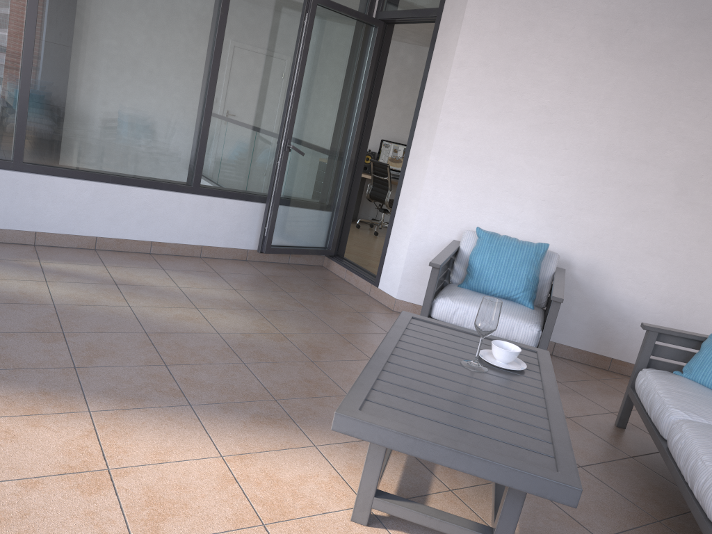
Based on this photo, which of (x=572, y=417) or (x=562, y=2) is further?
(x=562, y=2)

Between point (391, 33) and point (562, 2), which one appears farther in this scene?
point (391, 33)

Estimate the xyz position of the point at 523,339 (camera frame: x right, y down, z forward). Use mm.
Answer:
(987, 429, 3639)

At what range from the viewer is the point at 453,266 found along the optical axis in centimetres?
426

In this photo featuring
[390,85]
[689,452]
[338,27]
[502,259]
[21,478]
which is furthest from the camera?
[390,85]

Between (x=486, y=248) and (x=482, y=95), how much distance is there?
110 cm

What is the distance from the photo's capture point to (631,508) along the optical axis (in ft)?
8.47

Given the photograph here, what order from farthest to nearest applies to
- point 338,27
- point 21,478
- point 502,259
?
point 338,27, point 502,259, point 21,478

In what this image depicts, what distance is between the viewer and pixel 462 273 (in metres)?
4.21

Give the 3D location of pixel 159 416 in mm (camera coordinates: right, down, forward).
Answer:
(-789, 599, 2477)

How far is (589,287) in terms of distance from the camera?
4.34 meters

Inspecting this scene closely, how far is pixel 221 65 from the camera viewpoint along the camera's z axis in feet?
15.4

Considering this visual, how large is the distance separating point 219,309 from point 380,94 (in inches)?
243

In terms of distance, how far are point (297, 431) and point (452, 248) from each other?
1.98 metres

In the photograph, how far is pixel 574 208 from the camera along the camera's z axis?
14.0 feet

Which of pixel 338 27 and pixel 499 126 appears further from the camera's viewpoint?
pixel 338 27

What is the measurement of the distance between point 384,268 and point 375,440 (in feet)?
10.1

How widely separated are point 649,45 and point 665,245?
132 cm

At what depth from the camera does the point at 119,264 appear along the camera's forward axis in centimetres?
433

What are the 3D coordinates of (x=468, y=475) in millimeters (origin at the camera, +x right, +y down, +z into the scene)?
(467, 864, 2549)

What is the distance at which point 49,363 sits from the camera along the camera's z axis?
2.70m

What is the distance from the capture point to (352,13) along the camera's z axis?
4.81m

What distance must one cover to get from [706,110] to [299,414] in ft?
10.7
